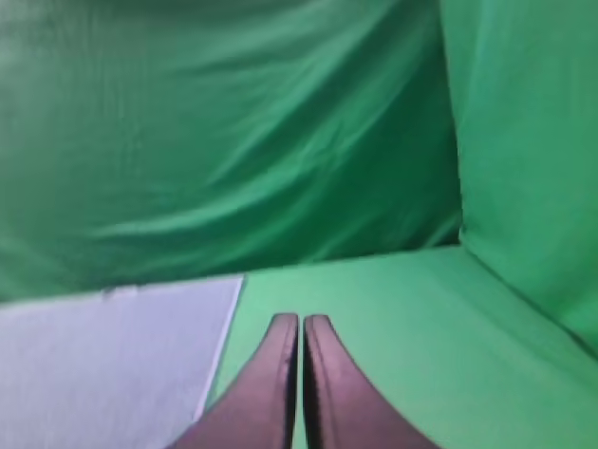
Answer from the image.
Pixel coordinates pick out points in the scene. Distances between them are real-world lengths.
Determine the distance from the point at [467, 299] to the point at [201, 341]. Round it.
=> Close to 0.30 metres.
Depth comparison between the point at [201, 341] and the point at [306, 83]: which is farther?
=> The point at [306, 83] is deeper.
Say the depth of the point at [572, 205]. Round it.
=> The camera is 0.43 metres from the point at [572, 205].
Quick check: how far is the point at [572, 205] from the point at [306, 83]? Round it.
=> Just about 0.40 metres.
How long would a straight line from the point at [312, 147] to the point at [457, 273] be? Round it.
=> Just about 0.29 metres.
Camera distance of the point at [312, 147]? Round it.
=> I'd estimate 0.73 metres.
